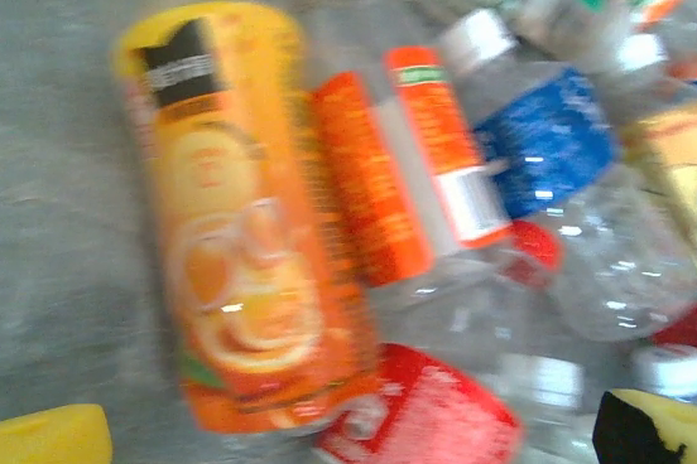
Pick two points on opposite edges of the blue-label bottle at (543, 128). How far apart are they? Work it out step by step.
Real size ~ 16.2 cm
Endpoints: (482, 11), (652, 334)
Apparent size = sqrt((652 - 482)**2 + (334 - 11)**2) = 365 px
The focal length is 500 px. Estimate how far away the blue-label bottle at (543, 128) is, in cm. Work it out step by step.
Depth = focal length * real size / apparent size = 500 * 16.2 / 365 = 22.2 cm
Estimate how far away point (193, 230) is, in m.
0.141
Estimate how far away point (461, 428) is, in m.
0.158
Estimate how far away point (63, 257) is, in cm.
16.9
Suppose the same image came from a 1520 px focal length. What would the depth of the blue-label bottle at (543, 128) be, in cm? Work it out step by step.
Depth = focal length * real size / apparent size = 1520 * 16.2 / 365 = 67.5 cm
